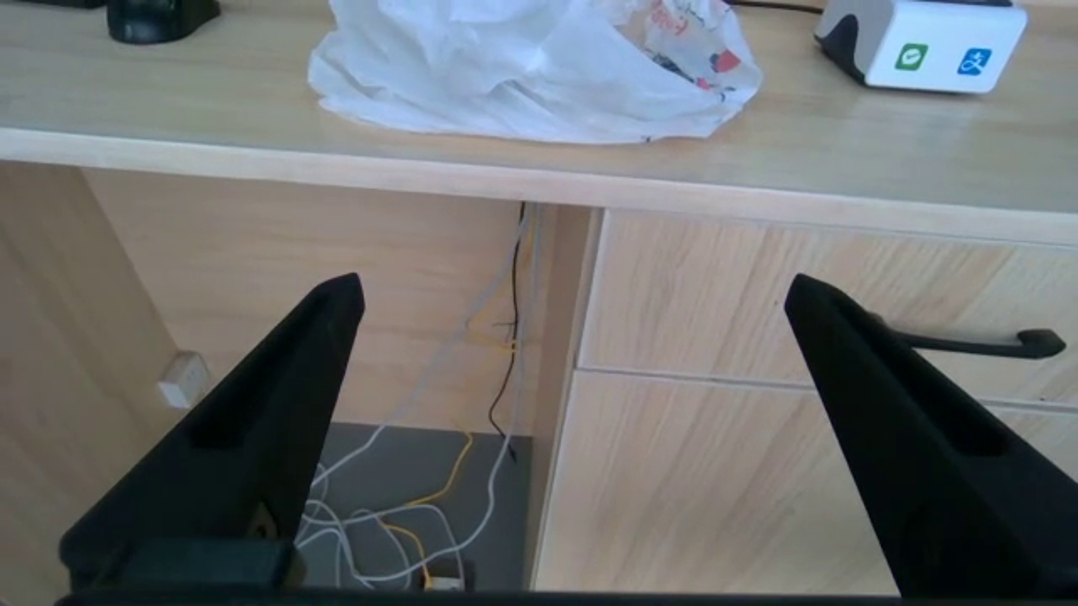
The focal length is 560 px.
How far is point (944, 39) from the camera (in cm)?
39.8
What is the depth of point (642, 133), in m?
0.306
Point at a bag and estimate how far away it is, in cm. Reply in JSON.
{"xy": [504, 76], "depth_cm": 25.4}
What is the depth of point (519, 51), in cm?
24.2
